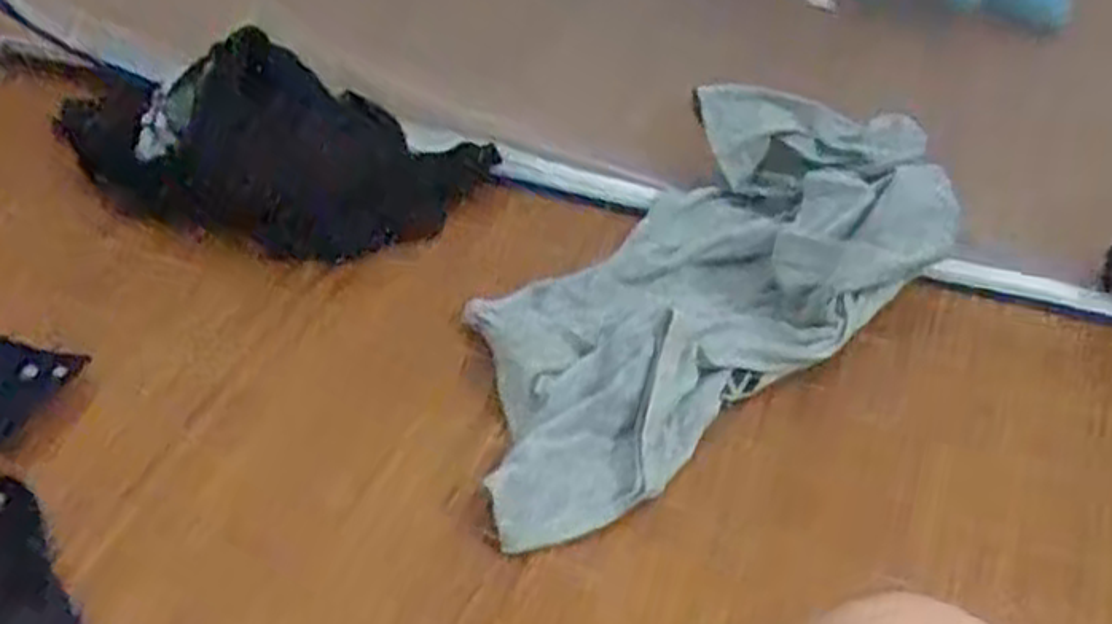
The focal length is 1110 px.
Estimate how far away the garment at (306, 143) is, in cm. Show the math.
Endpoints: (57, 118), (499, 160)
Actual span ≈ 32.2 cm
Span in pixels = sqrt((499 - 57)^2 + (160 - 118)^2) = 444 px
Distance from the camera = focal length * actual span / span in pixels = 1110 * 32.2 / 444 = 80.5 cm
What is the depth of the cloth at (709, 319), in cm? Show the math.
Endpoints: (491, 503), (919, 123)
Actual span ≈ 36.4 cm
Span in pixels = sqrt((919 - 491)^2 + (503 - 123)^2) = 572 px
Distance from the camera = focal length * actual span / span in pixels = 1110 * 36.4 / 572 = 70.6 cm
